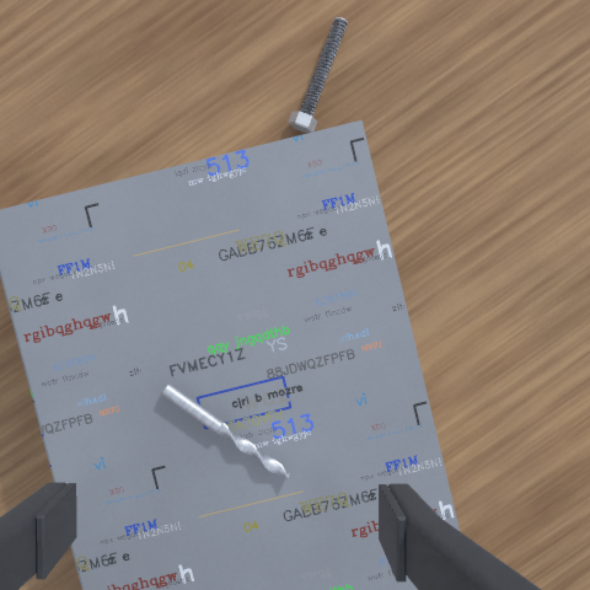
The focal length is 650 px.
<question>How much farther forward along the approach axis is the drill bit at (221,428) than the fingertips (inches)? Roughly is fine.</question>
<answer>I'd say 3 inches.</answer>
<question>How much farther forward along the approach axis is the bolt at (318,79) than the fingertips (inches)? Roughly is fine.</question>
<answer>I'd say 4 inches.</answer>
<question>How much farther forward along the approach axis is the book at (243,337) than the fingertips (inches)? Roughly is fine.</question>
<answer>I'd say 3 inches.</answer>
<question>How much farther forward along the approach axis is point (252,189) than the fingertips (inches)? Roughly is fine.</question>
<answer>I'd say 3 inches.</answer>
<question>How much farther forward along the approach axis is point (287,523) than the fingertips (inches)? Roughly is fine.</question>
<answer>I'd say 4 inches.</answer>
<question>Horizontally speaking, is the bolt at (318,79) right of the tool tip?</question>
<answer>yes</answer>
